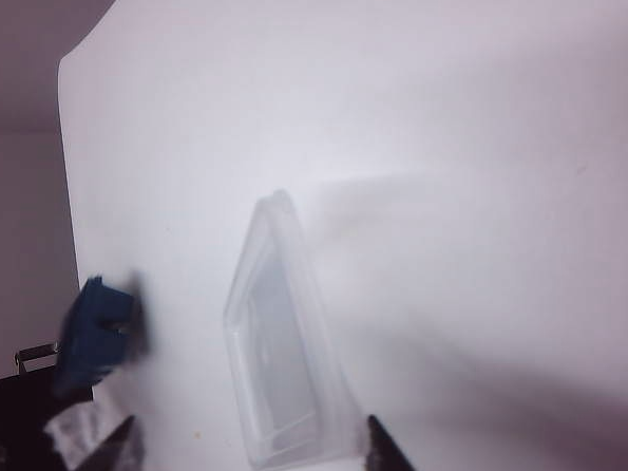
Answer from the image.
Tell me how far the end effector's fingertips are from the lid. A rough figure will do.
96 mm
